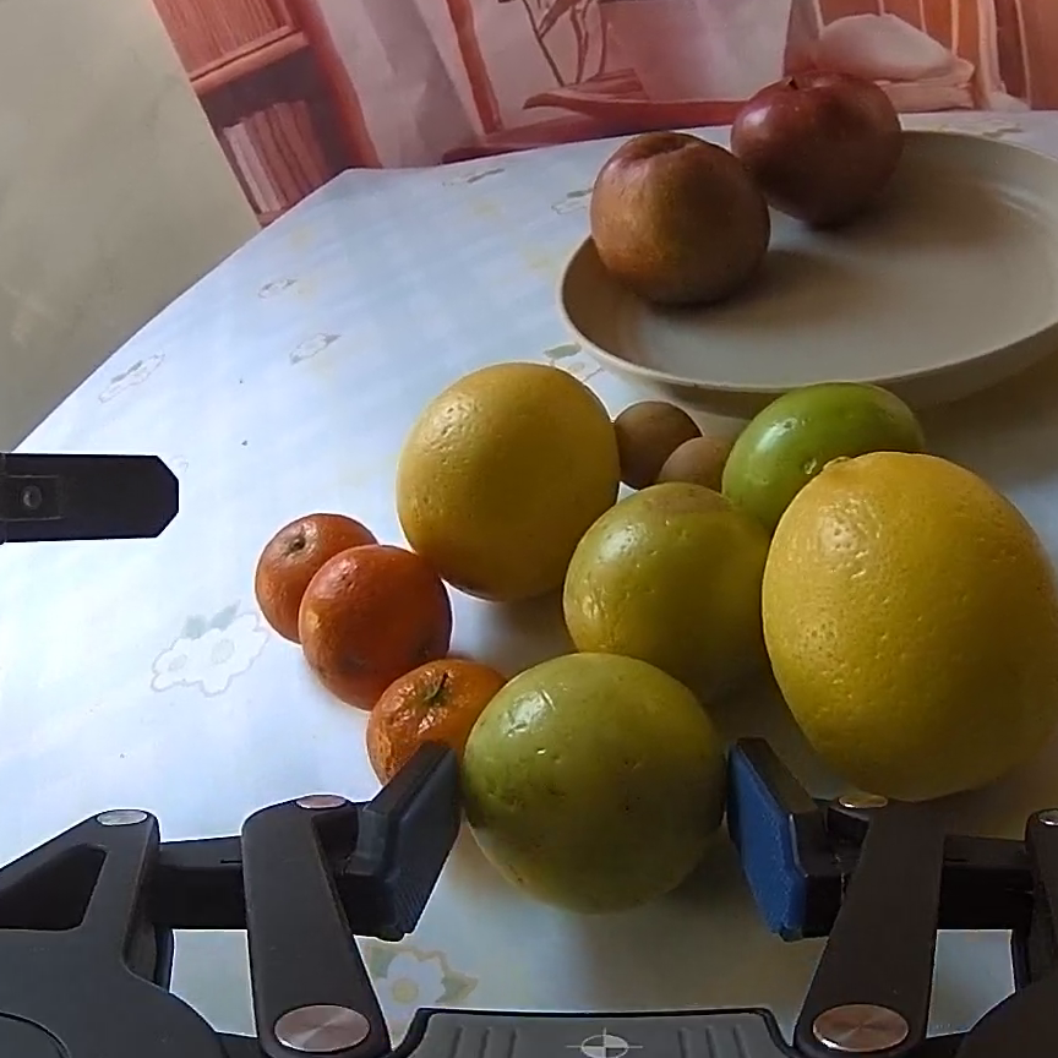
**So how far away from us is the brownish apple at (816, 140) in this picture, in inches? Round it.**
It's about 12 inches away.

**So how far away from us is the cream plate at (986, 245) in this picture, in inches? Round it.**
It's about 12 inches away.

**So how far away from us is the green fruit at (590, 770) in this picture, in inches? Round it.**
It's about 5 inches away.

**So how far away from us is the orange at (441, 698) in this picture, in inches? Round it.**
It's about 7 inches away.

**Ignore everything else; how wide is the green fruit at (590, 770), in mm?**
About 40 millimeters, judging by the image.

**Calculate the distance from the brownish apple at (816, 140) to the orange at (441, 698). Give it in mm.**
243 millimeters or so.

